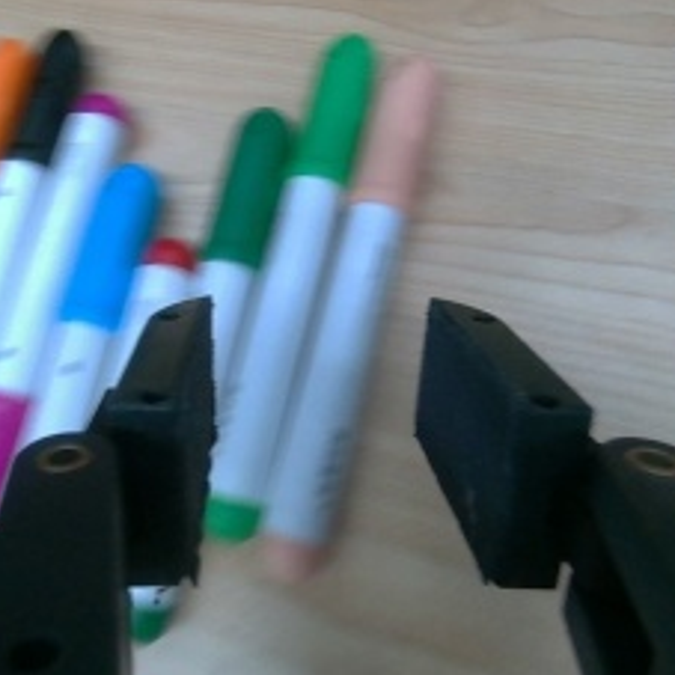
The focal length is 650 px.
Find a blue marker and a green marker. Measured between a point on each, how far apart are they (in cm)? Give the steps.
Blue marker: at (126, 209), depth ≈ 16.9 cm
Green marker: at (257, 399), depth ≈ 15.0 cm
Offset in the image plane ≈ 5.9 cm
Depth offset = 16.9 - 15.0 = 1.9 cm
Total distance = √(offset in the image plane² + depth offset²) = √(5.9² + 1.9²) = 6.2 cm
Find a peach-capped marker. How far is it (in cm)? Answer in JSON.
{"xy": [319, 432], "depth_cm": 14.5}
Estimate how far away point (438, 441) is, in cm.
10.1
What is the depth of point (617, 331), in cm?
15.4
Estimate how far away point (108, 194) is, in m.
0.171
